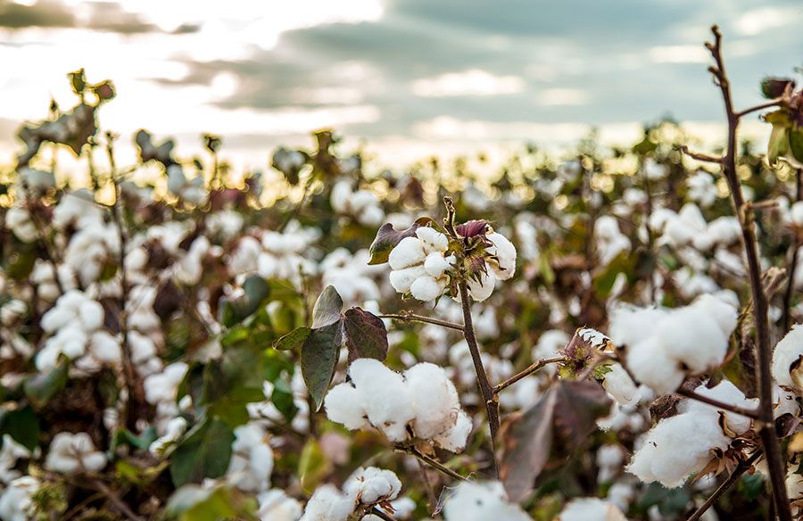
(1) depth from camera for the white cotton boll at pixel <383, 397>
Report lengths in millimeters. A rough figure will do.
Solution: It's 683 mm away.
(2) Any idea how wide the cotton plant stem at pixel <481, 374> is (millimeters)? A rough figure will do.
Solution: 6 mm, roughly.
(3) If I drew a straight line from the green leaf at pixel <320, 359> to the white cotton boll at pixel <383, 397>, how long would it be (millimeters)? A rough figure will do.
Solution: That's roughly 111 mm.
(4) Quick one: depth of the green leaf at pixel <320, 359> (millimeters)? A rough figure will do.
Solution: About 784 mm from the camera.
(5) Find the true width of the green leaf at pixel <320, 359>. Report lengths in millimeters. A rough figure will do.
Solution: Looks like 25 mm.
